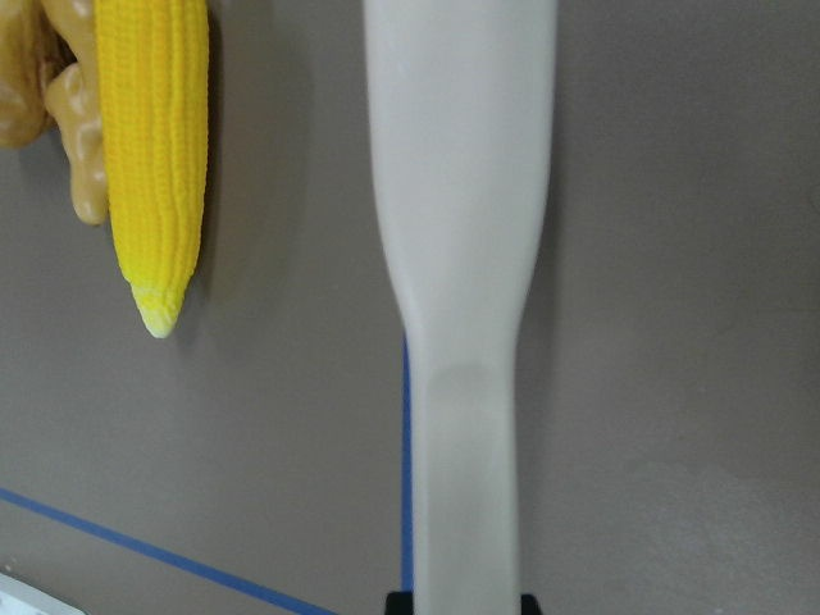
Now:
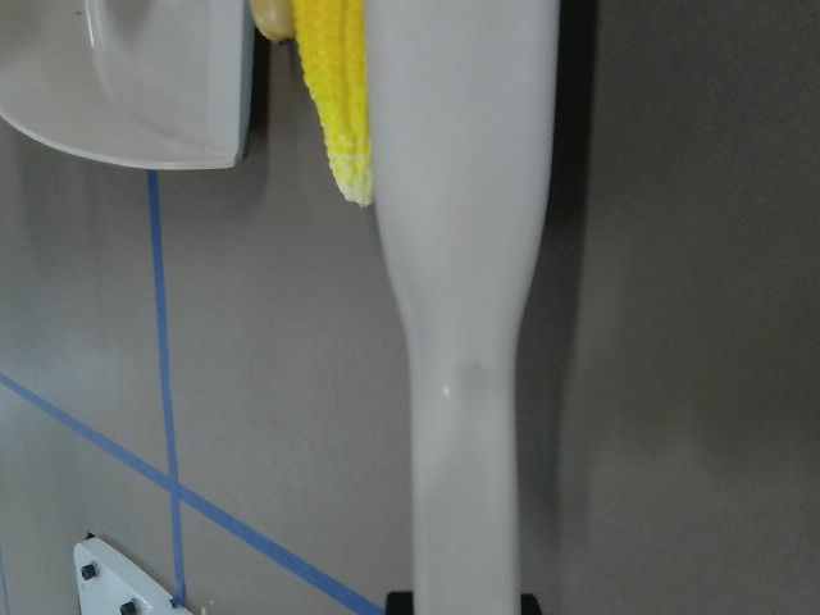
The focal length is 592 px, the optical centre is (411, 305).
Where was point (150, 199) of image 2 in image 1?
out of view
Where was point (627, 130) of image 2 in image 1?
[204, 296]
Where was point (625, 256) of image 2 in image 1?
[213, 351]
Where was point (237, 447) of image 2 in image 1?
[37, 464]
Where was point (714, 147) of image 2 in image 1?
[235, 307]
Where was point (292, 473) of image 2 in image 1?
[75, 475]
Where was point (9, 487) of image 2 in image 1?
out of view
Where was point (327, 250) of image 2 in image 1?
[77, 341]
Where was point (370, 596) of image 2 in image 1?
[130, 539]
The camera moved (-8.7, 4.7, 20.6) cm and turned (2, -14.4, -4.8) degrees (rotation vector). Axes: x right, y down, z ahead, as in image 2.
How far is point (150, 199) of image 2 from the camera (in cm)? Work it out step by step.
Same point in image 1: out of view, so can't triangulate
Estimated depth ≈ 32.4 cm
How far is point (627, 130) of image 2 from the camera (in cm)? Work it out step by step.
Same point in image 1: (204, 296)
Lens distortion: small
With the camera's turn undone = (204, 296) rotated by (-2, 14.4, 4.8) degrees = (361, 306)
Shift in x = 361 - 627 = -266 px
Pixels from centre = 361 - 411 = -50 px
Depth = (focal length × move right - pixels from centre × move ahead) / shift = (592 × (-8.7) - (-50) × 20.6) / (-266) = (-5150.4 - (-1030)) / (-266) = -4120.4 / (-266) = 15.5 cm
